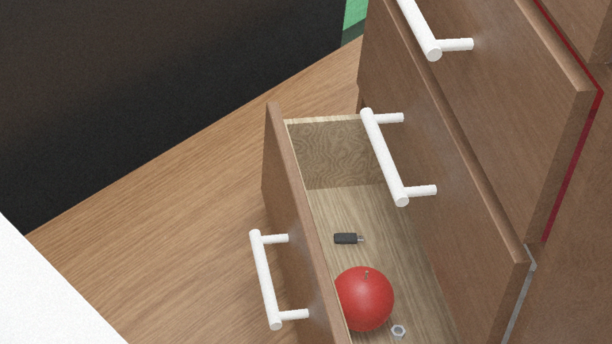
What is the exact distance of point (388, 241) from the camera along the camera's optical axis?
3.040 ft

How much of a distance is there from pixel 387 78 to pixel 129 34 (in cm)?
34.7

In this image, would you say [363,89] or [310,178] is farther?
[310,178]

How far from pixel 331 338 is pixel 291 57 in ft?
2.170

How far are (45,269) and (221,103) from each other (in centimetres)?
91.5

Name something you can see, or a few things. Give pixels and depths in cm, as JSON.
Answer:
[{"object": "nut", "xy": [397, 329], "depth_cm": 83.9}, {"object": "plug", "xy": [347, 238], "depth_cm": 91.3}]

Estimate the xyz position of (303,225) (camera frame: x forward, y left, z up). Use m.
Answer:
(0.766, 0.002, -0.046)

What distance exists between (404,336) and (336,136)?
0.222 metres

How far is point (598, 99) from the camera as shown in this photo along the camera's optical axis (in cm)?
67.0

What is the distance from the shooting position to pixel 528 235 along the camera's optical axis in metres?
0.548

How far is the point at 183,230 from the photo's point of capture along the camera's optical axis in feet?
3.074

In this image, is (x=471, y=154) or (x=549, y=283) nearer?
(x=549, y=283)

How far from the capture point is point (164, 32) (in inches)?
41.00

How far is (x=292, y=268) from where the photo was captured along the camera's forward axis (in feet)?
2.715

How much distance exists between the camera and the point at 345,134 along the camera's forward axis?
92.8 centimetres

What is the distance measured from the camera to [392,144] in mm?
797

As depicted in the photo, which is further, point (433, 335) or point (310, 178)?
point (310, 178)

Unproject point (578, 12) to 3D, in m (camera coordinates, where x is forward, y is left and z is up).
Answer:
(0.463, -0.143, 0.084)
